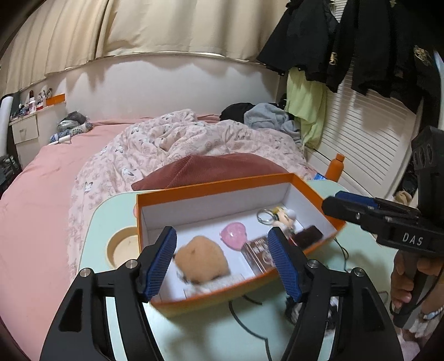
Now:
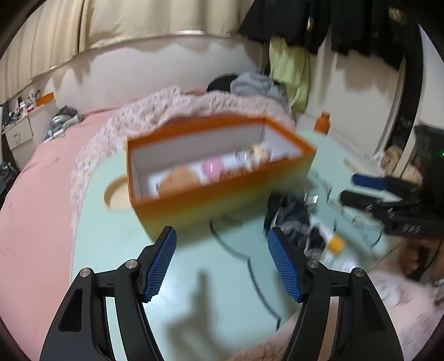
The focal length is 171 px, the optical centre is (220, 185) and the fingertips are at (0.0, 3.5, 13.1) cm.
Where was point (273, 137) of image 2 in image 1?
[297, 198]
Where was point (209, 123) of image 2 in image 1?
[230, 181]
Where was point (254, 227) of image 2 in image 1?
[273, 308]
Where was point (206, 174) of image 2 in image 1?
[227, 246]
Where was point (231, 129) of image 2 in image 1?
[254, 187]
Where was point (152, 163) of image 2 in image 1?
[164, 221]
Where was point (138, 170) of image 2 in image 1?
[148, 228]
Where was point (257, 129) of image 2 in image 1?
[281, 188]
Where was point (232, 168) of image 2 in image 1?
[256, 240]
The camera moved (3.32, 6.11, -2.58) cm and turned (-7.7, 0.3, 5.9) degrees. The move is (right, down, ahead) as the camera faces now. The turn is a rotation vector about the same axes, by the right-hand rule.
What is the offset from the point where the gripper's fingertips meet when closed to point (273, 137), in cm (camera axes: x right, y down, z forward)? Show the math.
Match in image 1: (297, 198)
Lens distortion: too large to triangulate
Depth ≈ 28.7 cm
Right of the camera ≈ 9.3 cm
Down from the camera ≈ -8.6 cm
Offset = (right, down, depth) - fingertips = (9.3, -8.6, 28.7) - (0.0, 3.5, 13.1) = (9.3, -12.1, 15.6) cm
Between the fingers? no
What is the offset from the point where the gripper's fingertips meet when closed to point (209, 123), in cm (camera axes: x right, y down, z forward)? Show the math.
Match in image 1: (230, 181)
Lens distortion: too large to triangulate
Depth ≈ 25.5 cm
Right of the camera ≈ -1.8 cm
Down from the camera ≈ -9.7 cm
Offset = (right, down, depth) - fingertips = (-1.8, -9.7, 25.5) - (0.0, 3.5, 13.1) = (-1.8, -13.2, 12.4) cm
Between the fingers? no
